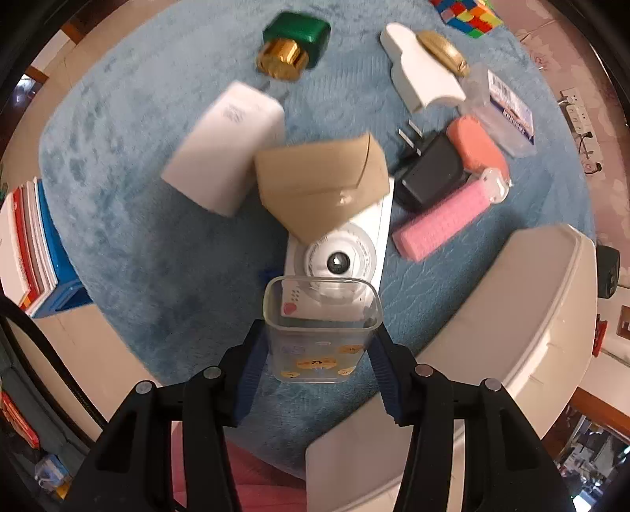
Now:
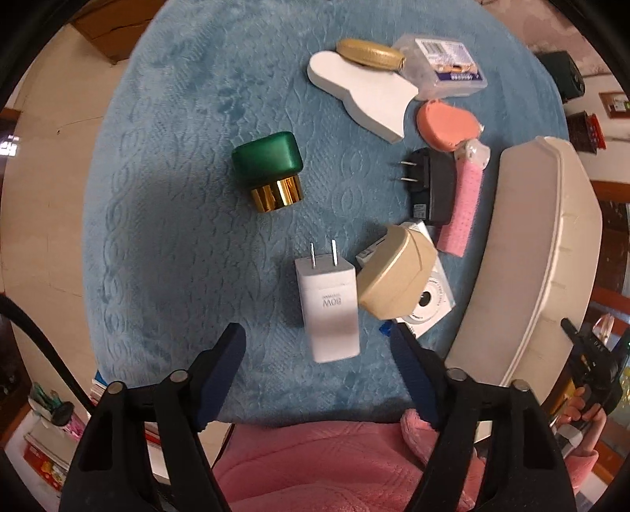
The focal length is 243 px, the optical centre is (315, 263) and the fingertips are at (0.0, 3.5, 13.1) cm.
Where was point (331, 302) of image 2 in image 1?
[232, 115]
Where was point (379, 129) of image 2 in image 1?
[407, 91]
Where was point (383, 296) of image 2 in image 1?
[287, 172]
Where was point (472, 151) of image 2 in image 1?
[488, 175]
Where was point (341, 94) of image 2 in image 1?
[395, 55]
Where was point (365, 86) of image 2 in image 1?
[419, 60]
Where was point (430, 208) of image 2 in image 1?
[411, 172]
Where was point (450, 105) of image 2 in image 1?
[489, 138]
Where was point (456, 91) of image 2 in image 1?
[503, 134]
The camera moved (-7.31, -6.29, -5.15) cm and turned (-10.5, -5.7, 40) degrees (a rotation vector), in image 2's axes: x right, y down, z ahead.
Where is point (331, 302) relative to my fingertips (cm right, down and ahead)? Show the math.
Match in image 1: (232, 115)
Lens distortion: too large to triangulate
Estimated depth ~ 13.4 cm
Right of the camera = (x - centre x) * depth / focal length = (331 - 315) * 13.4 / 243 = 0.9 cm
Down from the camera = (y - centre y) * depth / focal length = (302 - 263) * 13.4 / 243 = 2.2 cm
Offset = (right, down, depth) - fingertips = (0.9, 2.2, 13.4) - (0.0, 3.5, 13.1) = (0.9, -1.3, 0.3) cm
Between the fingers? maybe
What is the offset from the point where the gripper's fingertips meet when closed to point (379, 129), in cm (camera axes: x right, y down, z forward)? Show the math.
Match in image 1: (407, 91)
Lens distortion: too large to triangulate
Estimated depth ~ 15.7 cm
Right of the camera ~ 4.8 cm
Down from the camera ~ -10.0 cm
Offset = (right, down, depth) - fingertips = (4.8, -10.0, 15.7) - (0.0, 3.5, 13.1) = (4.8, -13.5, 2.6) cm
Between the fingers? no
